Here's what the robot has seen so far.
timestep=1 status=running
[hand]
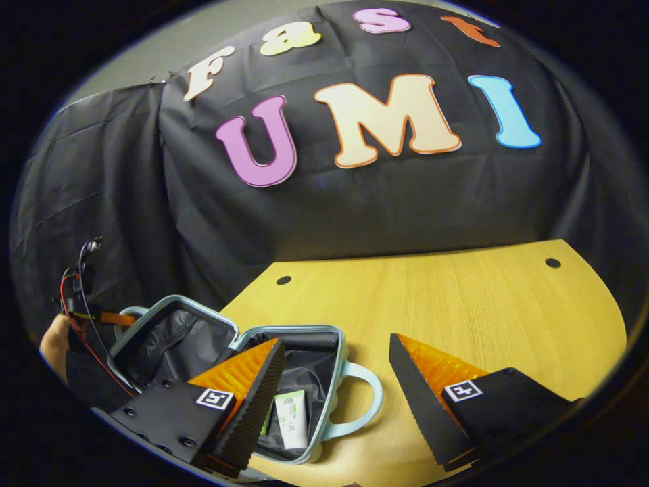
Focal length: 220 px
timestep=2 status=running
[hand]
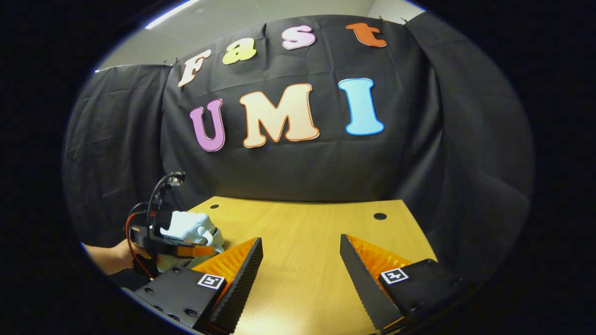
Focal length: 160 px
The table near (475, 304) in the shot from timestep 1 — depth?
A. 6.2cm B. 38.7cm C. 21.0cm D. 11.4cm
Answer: B
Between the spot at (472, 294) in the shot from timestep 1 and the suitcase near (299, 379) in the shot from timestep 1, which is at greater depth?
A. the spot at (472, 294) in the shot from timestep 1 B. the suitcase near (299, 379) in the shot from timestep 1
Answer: A
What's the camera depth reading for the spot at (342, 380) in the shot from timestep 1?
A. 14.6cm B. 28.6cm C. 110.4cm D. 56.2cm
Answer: B
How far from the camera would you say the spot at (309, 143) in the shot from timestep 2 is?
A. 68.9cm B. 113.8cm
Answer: A
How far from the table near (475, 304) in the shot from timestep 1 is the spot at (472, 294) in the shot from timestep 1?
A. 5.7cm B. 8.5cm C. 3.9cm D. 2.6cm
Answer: C
